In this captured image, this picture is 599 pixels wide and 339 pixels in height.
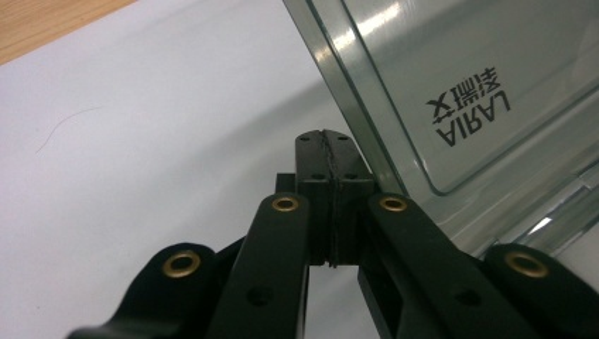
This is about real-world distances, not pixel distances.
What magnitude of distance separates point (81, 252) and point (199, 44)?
0.355 ft

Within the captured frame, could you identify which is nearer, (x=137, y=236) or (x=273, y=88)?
(x=137, y=236)

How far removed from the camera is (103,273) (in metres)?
0.116

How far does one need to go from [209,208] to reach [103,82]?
8.6 centimetres

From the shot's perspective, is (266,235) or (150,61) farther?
(150,61)

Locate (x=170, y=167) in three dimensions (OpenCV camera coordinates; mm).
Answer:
(-56, -1, 132)

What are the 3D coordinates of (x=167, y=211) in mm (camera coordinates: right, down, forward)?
(-54, 17, 125)

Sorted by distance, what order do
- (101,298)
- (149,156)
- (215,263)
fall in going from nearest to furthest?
1. (215,263)
2. (101,298)
3. (149,156)

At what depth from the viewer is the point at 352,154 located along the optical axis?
9.6 cm

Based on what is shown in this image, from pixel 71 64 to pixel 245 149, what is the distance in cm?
10.2

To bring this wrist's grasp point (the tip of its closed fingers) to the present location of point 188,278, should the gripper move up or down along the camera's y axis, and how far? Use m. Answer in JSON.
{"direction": "down", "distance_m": 0.019}

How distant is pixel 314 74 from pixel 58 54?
13.0 centimetres

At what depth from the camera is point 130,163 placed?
5.23 inches

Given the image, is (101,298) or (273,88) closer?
(101,298)

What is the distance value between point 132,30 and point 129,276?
0.405 ft

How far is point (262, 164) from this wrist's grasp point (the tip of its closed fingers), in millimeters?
33

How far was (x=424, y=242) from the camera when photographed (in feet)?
0.211

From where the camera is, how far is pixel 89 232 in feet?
0.401

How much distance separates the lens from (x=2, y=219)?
4.91 inches

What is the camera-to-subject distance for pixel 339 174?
0.281 ft

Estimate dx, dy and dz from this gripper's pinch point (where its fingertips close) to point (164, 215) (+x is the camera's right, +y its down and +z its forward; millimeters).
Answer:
(-65, 17, 13)

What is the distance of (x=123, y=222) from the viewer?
123mm

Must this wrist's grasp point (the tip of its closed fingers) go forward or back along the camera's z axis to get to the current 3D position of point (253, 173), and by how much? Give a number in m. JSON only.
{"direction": "forward", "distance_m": 0.018}

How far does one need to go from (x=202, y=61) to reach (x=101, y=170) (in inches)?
2.70

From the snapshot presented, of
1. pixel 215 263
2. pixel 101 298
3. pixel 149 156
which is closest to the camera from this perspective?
pixel 215 263

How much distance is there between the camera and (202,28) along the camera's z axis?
0.158 meters

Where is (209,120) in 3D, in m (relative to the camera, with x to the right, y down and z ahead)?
(-0.041, -0.022, 0.139)
